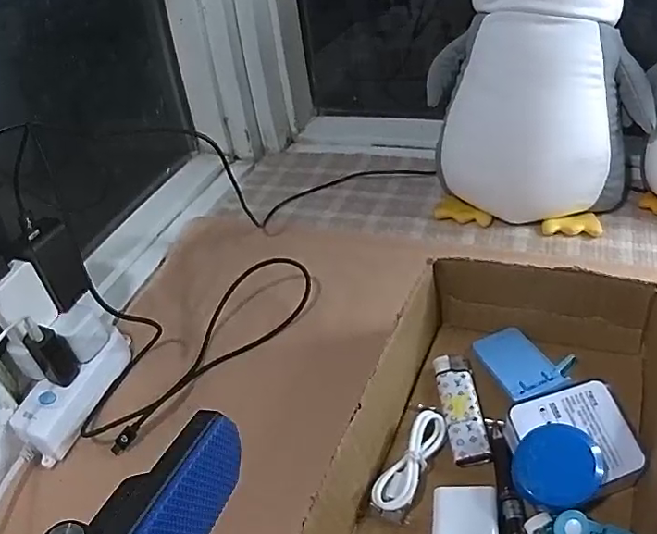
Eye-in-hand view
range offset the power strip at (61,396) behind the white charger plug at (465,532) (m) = 0.14
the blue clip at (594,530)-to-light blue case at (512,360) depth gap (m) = 0.11
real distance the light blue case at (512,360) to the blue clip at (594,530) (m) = 0.14
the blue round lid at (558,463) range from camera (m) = 0.27
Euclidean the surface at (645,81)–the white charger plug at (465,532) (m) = 0.41
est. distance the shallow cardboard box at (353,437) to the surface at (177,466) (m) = 0.22
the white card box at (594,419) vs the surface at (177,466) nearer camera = surface at (177,466)
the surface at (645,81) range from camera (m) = 0.44
